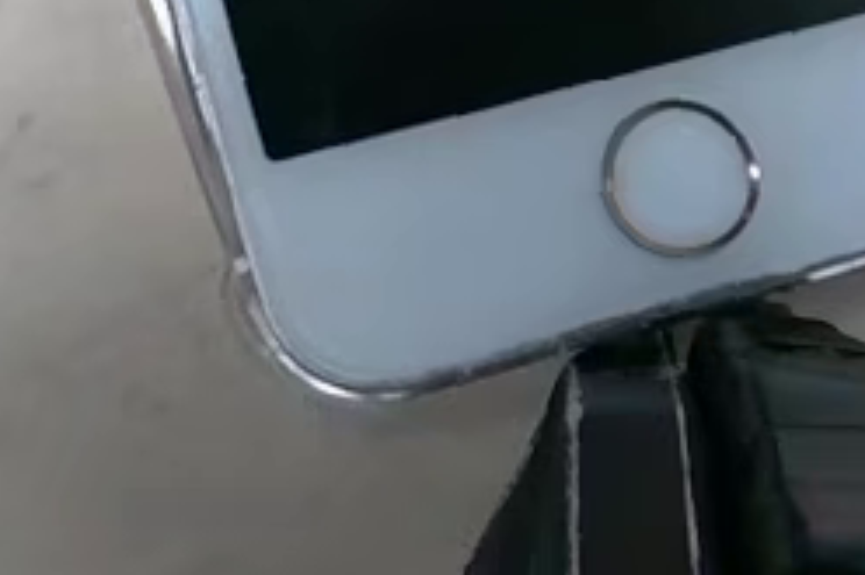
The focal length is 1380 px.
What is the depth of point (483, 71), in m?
0.093
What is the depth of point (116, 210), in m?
0.095
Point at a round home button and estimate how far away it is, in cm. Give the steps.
Pixel: (681, 175)
Edge pixels: (681, 102), (681, 256)
Size in the image = 256 - 102 = 154 px
Physical size: about 1.1 cm
Depth = focal length * physical size / size in the image = 1380 * 1.1 / 154 = 9.9 cm
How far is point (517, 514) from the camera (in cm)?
7.4
